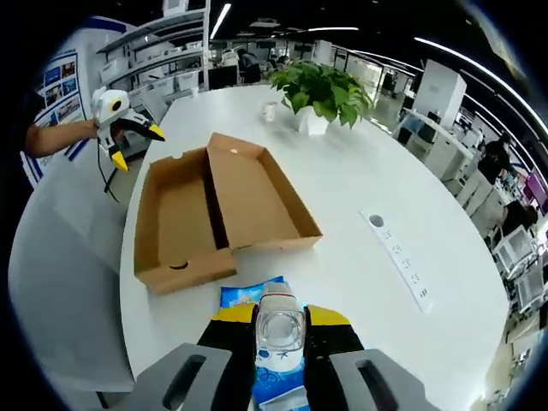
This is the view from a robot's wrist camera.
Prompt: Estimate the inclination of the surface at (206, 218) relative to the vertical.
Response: Approx. 89°

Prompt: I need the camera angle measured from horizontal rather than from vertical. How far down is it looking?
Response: Approx. 47°

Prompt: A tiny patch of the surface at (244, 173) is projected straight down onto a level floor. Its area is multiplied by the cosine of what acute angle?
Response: Approx. 30°

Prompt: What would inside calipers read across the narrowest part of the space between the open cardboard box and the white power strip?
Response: Approx. 15.1 centimeters

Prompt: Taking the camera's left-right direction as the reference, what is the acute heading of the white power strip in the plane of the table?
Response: Approx. 69°

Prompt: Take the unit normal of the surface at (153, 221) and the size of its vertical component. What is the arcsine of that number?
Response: Approx. 4°

